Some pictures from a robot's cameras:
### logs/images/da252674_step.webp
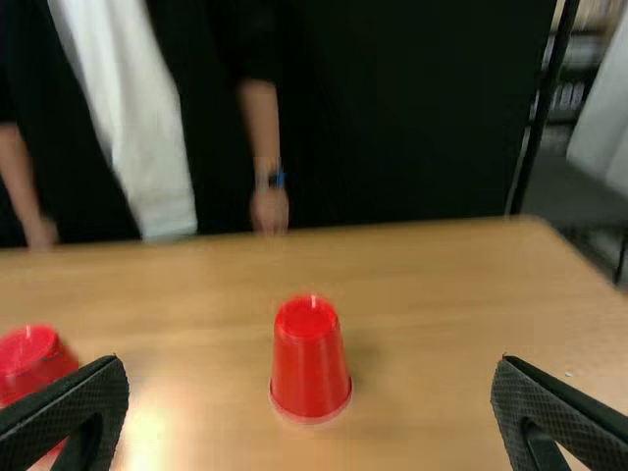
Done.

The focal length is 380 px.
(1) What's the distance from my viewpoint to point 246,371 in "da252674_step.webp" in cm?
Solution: 46.1
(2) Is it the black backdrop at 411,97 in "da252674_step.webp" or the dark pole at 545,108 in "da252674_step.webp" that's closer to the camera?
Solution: black backdrop
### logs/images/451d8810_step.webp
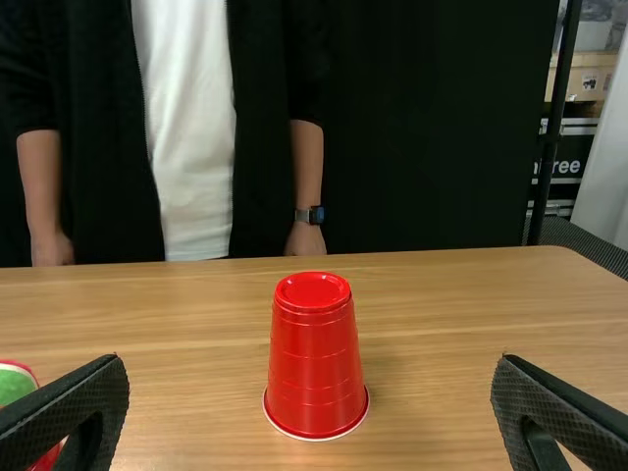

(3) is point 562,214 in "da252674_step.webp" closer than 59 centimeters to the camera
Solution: No.
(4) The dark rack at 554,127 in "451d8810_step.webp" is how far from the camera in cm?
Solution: 104.4
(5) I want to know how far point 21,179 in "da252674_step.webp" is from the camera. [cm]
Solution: 68.9
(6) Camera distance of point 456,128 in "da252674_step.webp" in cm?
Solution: 90.6
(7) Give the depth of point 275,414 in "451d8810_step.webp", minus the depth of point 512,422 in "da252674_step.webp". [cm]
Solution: 23.8
